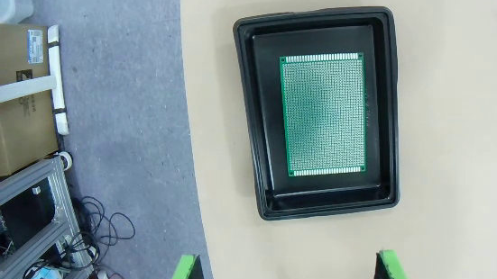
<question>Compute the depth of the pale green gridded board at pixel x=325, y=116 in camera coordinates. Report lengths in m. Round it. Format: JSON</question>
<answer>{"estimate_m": 0.31}</answer>
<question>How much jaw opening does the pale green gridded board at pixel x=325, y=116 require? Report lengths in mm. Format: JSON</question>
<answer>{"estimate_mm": 80}</answer>
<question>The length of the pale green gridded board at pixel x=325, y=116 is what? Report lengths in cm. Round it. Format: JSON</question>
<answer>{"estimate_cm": 12}</answer>
